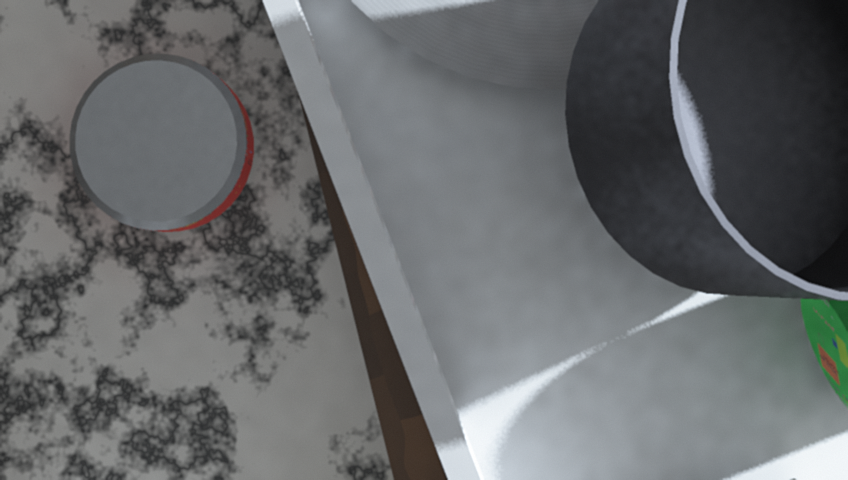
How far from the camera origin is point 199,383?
618mm

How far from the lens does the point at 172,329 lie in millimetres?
619

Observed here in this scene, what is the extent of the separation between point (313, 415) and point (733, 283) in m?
0.23

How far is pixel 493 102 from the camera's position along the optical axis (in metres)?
0.62

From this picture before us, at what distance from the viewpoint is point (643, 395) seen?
61.4cm

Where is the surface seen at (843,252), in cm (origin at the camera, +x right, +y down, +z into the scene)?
(19.3, 0.6, 56.6)

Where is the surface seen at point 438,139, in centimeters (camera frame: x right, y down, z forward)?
(0.7, -5.0, 61.7)

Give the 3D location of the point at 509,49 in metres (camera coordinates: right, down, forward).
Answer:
(0.042, -0.093, 0.603)

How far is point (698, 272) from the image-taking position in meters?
0.52

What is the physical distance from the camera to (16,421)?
0.62 meters

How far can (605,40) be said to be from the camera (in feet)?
1.69

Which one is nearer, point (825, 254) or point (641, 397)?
point (825, 254)

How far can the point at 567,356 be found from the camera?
615 millimetres

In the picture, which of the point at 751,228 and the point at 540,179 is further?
the point at 540,179

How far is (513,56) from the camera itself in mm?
602

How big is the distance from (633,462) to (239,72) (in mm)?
278

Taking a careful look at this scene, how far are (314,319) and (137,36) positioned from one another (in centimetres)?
16.9

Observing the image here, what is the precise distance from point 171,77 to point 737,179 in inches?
10.62

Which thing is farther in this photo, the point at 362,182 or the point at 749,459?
the point at 749,459

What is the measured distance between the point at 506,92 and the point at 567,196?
60mm

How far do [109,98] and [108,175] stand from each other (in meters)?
0.04
